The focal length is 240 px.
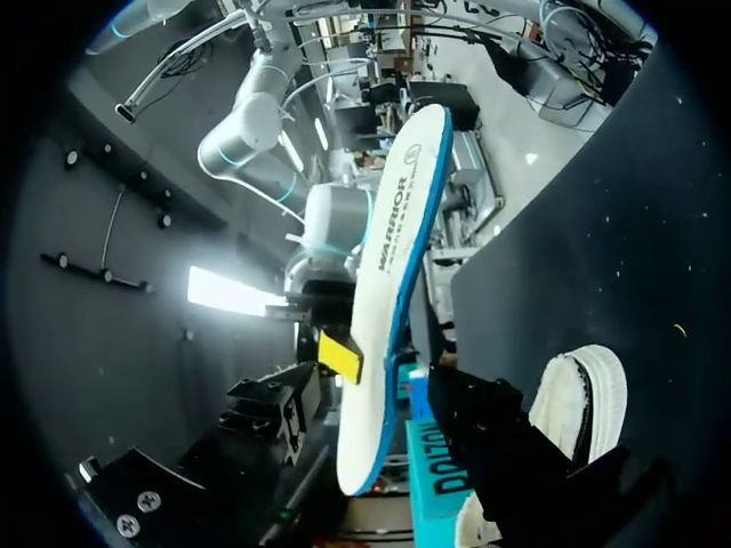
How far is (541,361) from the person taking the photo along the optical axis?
227 millimetres

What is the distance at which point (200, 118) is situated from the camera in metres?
1.79

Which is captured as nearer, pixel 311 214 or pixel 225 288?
pixel 311 214

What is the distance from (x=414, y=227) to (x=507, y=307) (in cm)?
30.2

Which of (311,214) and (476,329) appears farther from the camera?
(476,329)

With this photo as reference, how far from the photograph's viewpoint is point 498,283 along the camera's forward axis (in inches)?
13.95

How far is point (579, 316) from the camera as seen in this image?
0.535 feet

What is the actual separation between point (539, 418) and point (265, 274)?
12.990 ft

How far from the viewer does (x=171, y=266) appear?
184.2 cm

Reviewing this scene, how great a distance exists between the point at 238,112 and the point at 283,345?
452.4 centimetres

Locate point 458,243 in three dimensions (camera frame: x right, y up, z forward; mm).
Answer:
(981, 436, 2641)

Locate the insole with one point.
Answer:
(388, 287)

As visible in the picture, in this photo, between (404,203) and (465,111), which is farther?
(465,111)

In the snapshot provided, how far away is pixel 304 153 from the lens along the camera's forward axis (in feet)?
14.71

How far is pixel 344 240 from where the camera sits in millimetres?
355

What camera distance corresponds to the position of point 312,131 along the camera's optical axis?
471.5 cm

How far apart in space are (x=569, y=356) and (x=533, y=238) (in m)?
0.15

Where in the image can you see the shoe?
[585,394]

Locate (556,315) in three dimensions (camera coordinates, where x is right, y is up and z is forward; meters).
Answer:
(0.195, -0.036, 0.201)
